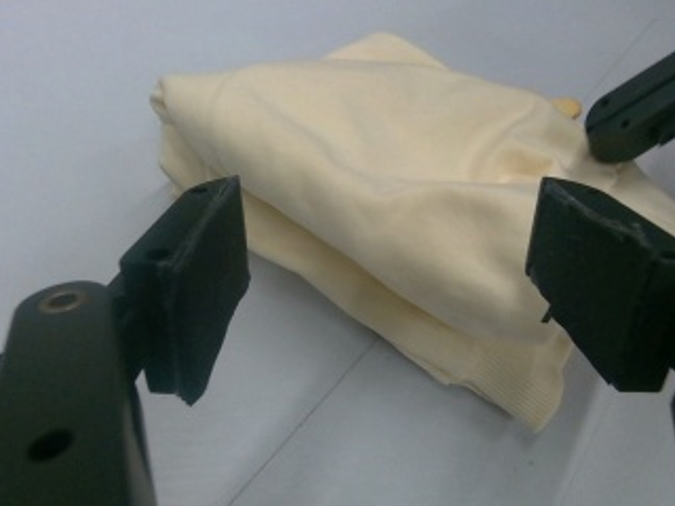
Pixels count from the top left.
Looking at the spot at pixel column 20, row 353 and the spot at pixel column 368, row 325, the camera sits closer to the spot at pixel column 20, row 353.
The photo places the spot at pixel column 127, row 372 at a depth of 2.5 in.
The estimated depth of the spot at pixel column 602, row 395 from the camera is 7.5 in.
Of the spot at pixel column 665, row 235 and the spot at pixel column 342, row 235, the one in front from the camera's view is the spot at pixel column 665, row 235.
